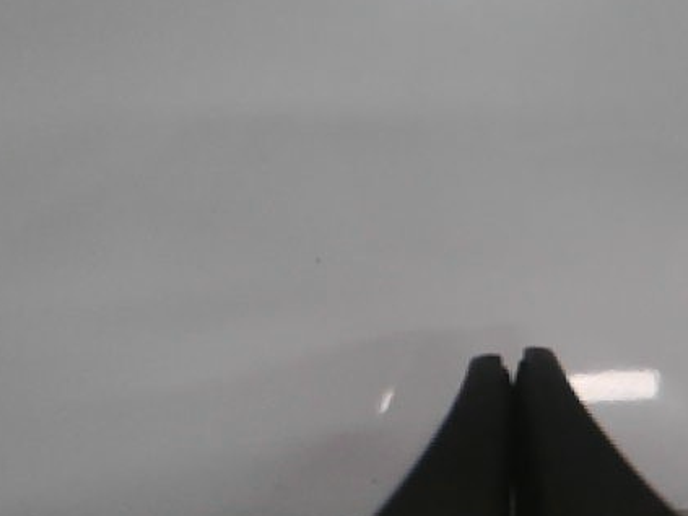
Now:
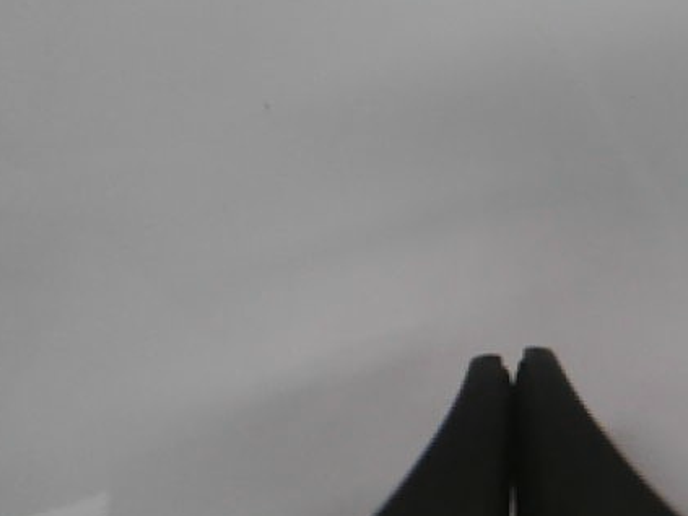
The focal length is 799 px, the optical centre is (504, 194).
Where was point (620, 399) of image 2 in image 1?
[403, 247]
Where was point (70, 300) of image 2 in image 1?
out of view
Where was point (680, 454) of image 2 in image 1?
[453, 316]
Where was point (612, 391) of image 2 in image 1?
[397, 237]
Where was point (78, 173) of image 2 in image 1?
out of view
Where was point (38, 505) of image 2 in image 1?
out of view
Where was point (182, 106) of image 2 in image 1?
out of view
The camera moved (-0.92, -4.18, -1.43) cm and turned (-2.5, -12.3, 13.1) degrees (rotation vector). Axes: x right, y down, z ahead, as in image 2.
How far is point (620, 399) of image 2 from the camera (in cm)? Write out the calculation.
In image 1: (403, 247)
Lens distortion: small
With the camera's turn undone = (403, 247) rotated by (2.5, 12.3, -13.1) degrees = (584, 214)
Disparity in y = 214 - 399 = -185 px
Pixels from centre = 214 - 194 = 20 px
Depth = (focal length · move down - pixels from centre · move ahead) / disparity = (799 · (-4.18) - 20 · (-1.43)) / (-185) = (-3339.82 - (-28.6)) / (-185) = -3311.22 / (-185) = 17.9 cm
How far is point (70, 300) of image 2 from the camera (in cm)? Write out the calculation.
In image 1: out of view, so can't triangulate
Depth ≈ 19.4 cm
